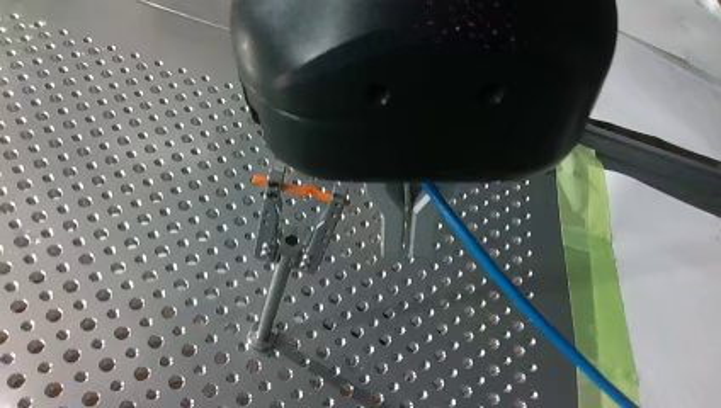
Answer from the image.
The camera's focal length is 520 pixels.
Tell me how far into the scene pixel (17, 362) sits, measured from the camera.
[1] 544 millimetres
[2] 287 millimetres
2
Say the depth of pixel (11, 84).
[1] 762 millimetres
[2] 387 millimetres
2
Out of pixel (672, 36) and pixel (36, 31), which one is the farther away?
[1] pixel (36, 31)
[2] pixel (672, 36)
2
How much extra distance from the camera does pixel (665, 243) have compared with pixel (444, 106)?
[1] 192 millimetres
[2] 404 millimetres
2
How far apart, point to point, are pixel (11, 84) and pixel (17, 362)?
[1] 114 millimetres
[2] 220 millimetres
2
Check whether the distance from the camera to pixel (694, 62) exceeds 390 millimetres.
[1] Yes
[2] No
1
